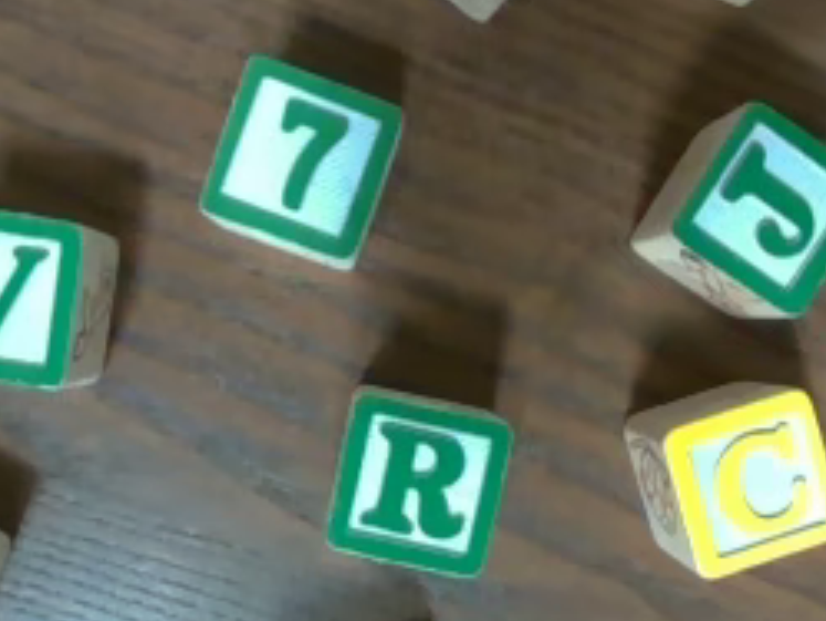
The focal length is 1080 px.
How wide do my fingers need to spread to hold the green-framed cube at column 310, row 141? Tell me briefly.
The breadth of the green-framed cube at column 310, row 141 is about 30 millimetres.
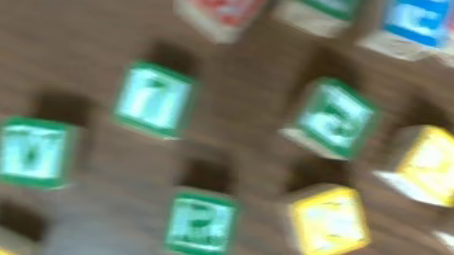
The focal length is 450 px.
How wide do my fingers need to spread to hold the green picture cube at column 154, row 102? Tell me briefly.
The breadth of the green picture cube at column 154, row 102 is about 31 millimetres.
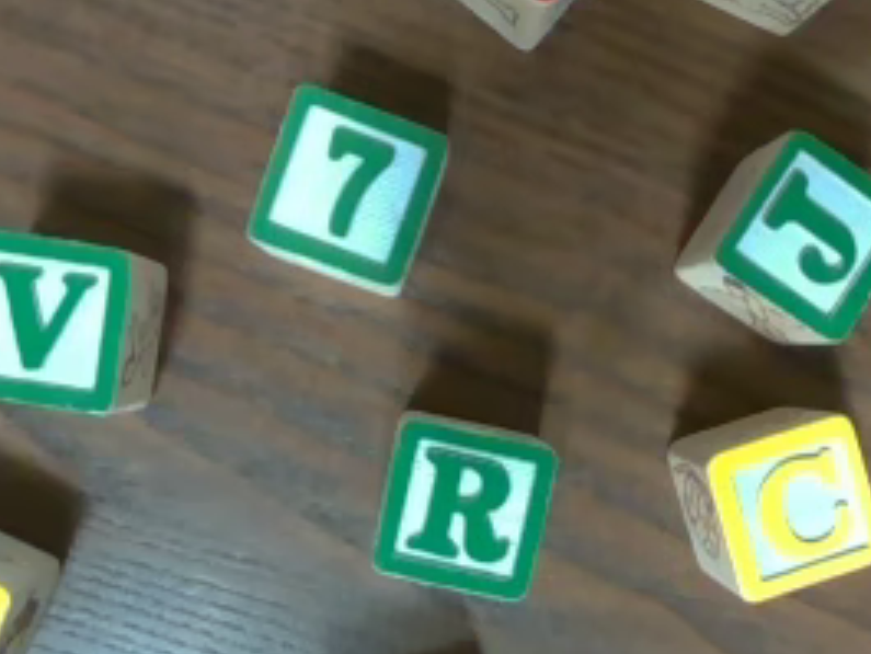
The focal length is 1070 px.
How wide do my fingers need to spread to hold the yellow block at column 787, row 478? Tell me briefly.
The breadth of the yellow block at column 787, row 478 is about 29 millimetres.
